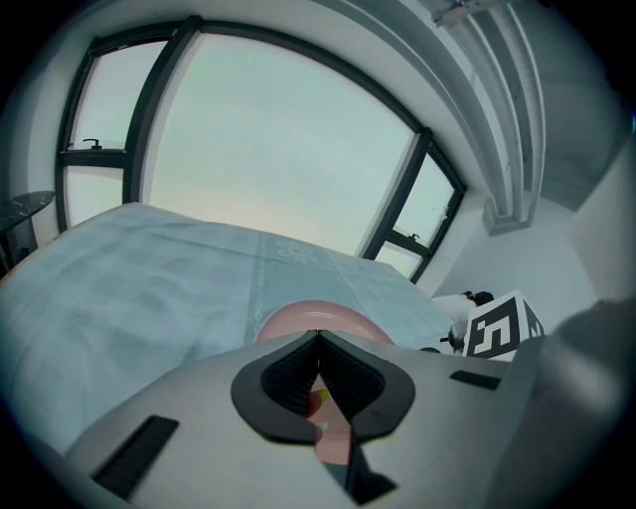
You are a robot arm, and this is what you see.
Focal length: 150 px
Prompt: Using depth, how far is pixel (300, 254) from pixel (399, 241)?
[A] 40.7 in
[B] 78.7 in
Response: A

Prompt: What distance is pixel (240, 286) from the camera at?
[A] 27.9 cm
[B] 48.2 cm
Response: A

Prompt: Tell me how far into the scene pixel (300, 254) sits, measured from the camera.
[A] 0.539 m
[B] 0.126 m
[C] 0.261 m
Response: A

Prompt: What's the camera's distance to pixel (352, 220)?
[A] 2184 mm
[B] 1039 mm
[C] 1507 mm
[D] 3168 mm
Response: B

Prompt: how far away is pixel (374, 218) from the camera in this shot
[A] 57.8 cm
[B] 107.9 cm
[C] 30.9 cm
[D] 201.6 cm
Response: B

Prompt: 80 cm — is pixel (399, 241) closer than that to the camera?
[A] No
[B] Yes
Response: A

